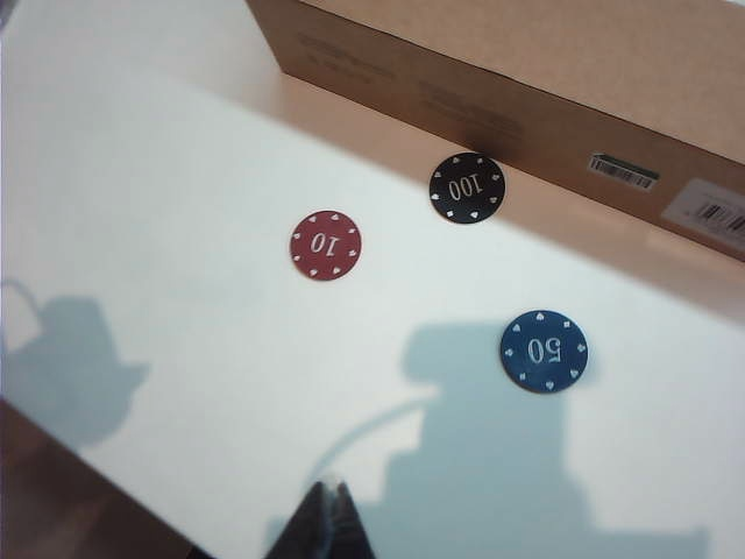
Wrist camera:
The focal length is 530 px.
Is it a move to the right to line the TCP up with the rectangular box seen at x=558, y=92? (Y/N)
Y

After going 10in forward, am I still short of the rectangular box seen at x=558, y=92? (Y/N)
N

